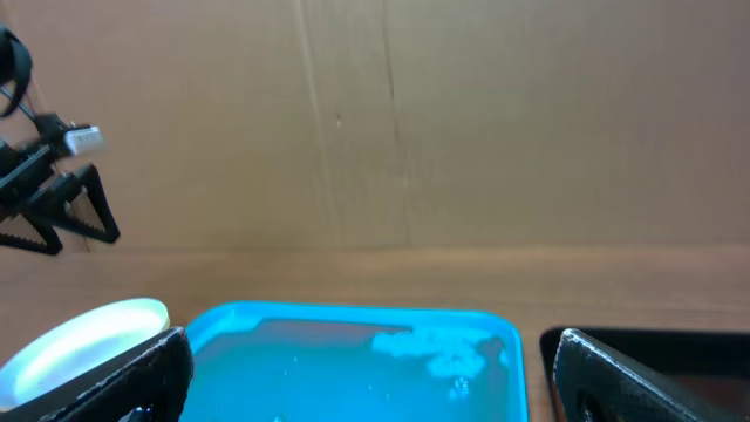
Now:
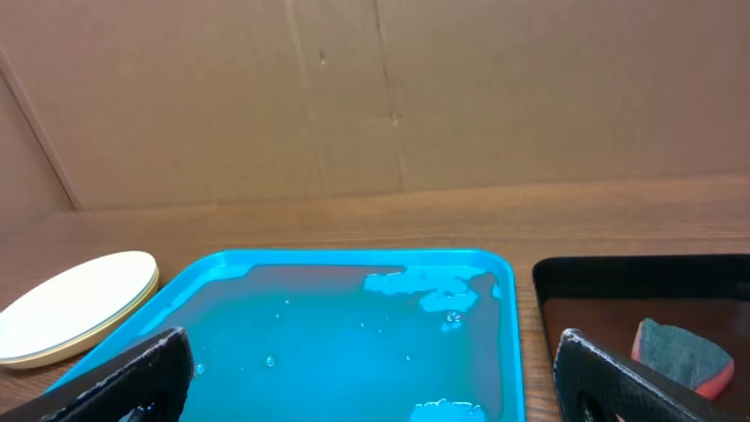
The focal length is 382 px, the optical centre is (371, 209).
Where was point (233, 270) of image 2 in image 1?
[243, 322]
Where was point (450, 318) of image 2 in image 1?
[458, 383]
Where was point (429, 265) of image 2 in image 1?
[436, 326]
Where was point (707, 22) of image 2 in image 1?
[698, 103]
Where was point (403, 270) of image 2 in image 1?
[411, 330]
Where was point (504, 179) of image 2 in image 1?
[510, 240]
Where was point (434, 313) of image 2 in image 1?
[441, 378]
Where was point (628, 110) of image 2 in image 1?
[630, 179]
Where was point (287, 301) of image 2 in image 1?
[295, 358]
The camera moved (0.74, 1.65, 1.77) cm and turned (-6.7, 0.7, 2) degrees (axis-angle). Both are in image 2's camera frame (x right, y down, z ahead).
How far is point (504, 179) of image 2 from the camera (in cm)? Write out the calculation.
In image 1: (510, 240)
Lens distortion: small
Without the rotation = (510, 240) rotated by (6.7, -0.7, -2) degrees = (505, 190)
Disparity in y = 190 - 179 = 11 px
Pixels from centre = 190 - 209 = -19 px
Depth = (focal length * move down - pixels from centre * move ahead) / disparity = (382 * 1.65 - (-19) * 1.77) / 11 = (630.3 - (-33.63)) / 11 = 663.93 / 11 = 60.4 cm
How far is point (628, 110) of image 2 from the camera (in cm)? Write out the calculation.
In image 1: (630, 179)
Lens distortion: small
Without the rotation = (630, 179) rotated by (6.7, -0.7, -2) degrees = (626, 125)
Disparity in y = 125 - 110 = 15 px
Pixels from centre = 125 - 209 = -84 px
Depth = (focal length * move down - pixels from centre * move ahead) / disparity = (382 * 1.65 - (-84) * 1.77) / 15 = (630.3 - (-148.68)) / 15 = 778.98 / 15 = 51.9 cm
